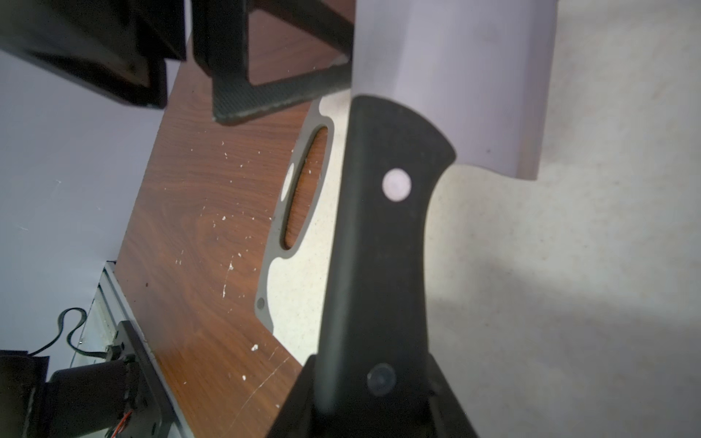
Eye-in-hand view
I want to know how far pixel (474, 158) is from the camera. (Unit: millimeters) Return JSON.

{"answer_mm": 68}

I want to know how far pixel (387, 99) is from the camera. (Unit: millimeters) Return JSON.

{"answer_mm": 62}

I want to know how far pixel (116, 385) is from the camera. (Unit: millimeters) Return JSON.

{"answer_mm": 271}

